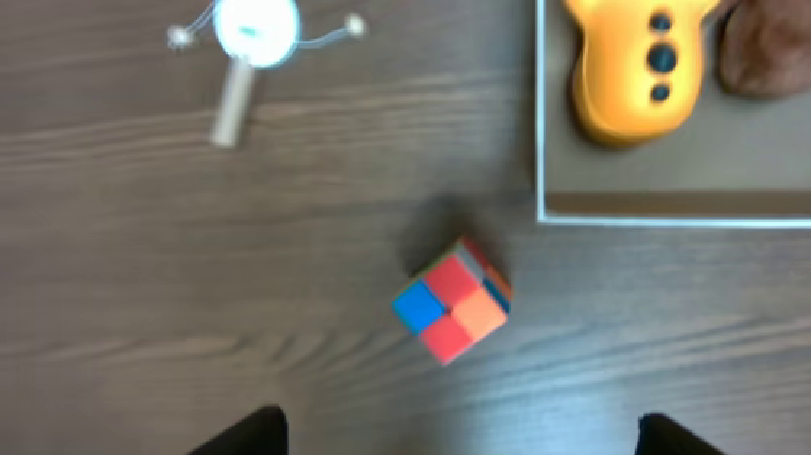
<question>If the photo is rotated 90 degrees clockwise, which ends up farther left: the yellow toy at 640,65 or the coloured cube at 453,305?</question>
<answer>the coloured cube</answer>
<question>Laying a cloth over one half of the frame, right or left, which half leaves the brown plush at 794,41 covered?</question>
<answer>right</answer>
<question>If the left and right halves of the photo were swapped, would the brown plush at 794,41 end up in the right half?</question>
<answer>no</answer>
<question>When the gripper slides sideways to push the yellow toy at 640,65, which side of the gripper trails, right or left, from the camera's view?</question>
<answer>left</answer>
<question>Suppose the robot wants the yellow toy at 640,65 dead centre in its view. Should it rotate the camera left or right?</question>
<answer>right</answer>
<question>If the photo is revealed on screen with a downward wipe, which of the coloured cube at 453,305 or the brown plush at 794,41 shows up first?</question>
<answer>the brown plush</answer>
